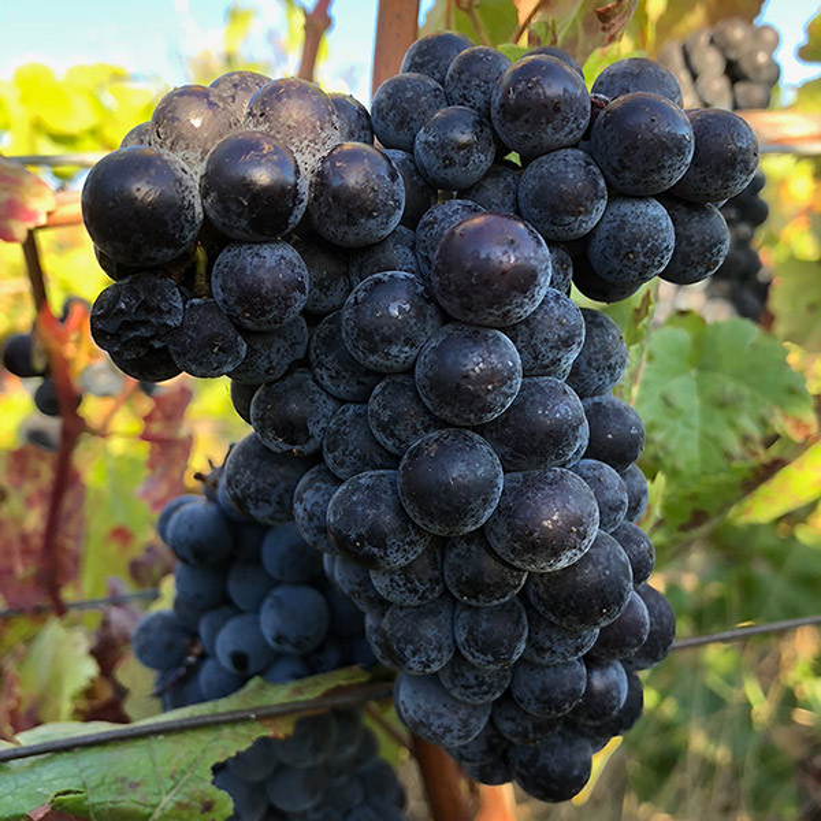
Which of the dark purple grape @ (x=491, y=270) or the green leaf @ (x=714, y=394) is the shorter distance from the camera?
dark purple grape
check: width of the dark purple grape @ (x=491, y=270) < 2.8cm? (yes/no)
yes
